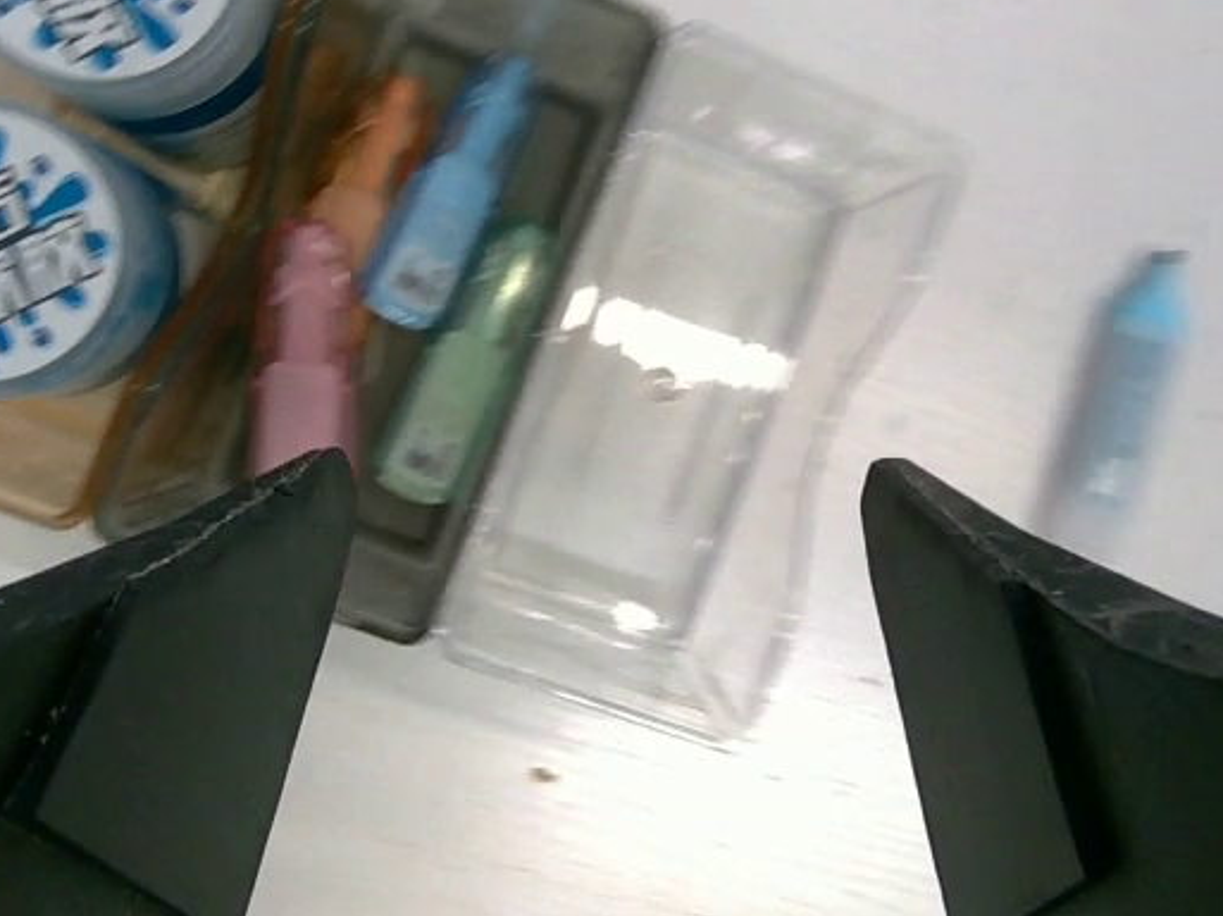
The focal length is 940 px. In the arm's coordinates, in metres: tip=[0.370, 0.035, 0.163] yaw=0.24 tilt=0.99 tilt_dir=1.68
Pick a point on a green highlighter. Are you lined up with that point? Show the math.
Green highlighter: pixel (442, 432)
Going straight down, the gripper lands at: (535, 466)
Offset right in the picture ≈ -0.027 m
Offset up in the picture ≈ 0.010 m
Picture right, in the arm's axes = (cos(yaw), sin(yaw)) = (cos(0.24), sin(0.24)) = (0.971, 0.238)
Picture up, in the arm's axes = (-sin(yaw), cos(yaw)) = (-0.238, 0.971)
Move = offset right * picture right + offset up * picture up = -0.027 * (0.971, 0.238) + 0.010 * (-0.238, 0.971) = (-0.029, 0.003) m
Target = tip + move = (0.370, 0.035) + (-0.029, 0.003) = (0.341, 0.038) m
Distance to move = sqrt((-0.029)^2 + 0.003^2) = 0.029 m
Lined up (within 0.02 m)? 0.029 >= 0.02, so no
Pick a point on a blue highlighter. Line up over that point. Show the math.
Blue highlighter: pixel (430, 237)
Going straight down, the gripper lands at: (535, 466)
Offset right in the picture ≈ -0.031 m
Offset up in the picture ≈ 0.062 m
Picture right, in the arm's axes = (cos(yaw), sin(yaw)) = (cos(0.24), sin(0.24)) = (0.971, 0.238)
Picture up, in the arm's axes = (-sin(yaw), cos(yaw)) = (-0.238, 0.971)
Move = offset right * picture right + offset up * picture up = -0.031 * (0.971, 0.238) + 0.062 * (-0.238, 0.971) = (-0.045, 0.053) m
Target = tip + move = (0.370, 0.035) + (-0.045, 0.053) = (0.325, 0.088) m
Distance to move = sqrt((-0.045)^2 + 0.053^2) = 0.070 m
Lined up before the move (within 0.02 m)? 0.070 >= 0.02, so no
